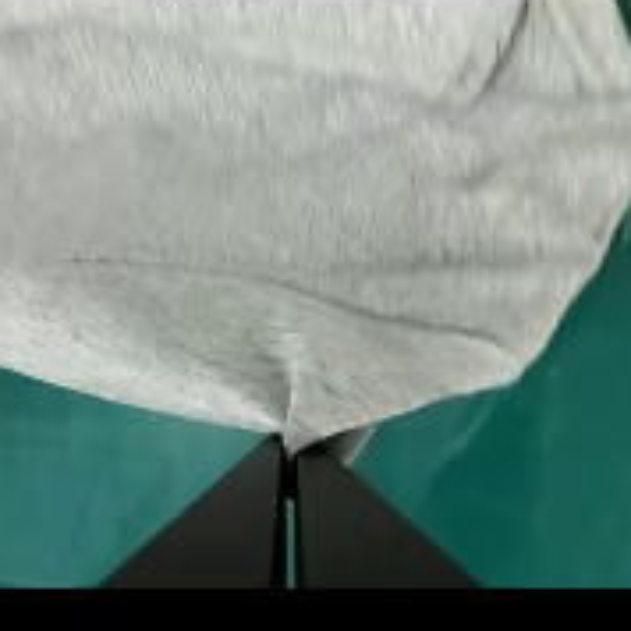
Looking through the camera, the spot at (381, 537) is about 12 cm away.
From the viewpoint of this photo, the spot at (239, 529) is 12 cm away.
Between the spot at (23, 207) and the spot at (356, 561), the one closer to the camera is the spot at (356, 561).
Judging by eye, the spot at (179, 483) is 36 cm from the camera.
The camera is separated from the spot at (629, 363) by 30 cm.
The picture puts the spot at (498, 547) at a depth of 33 cm.
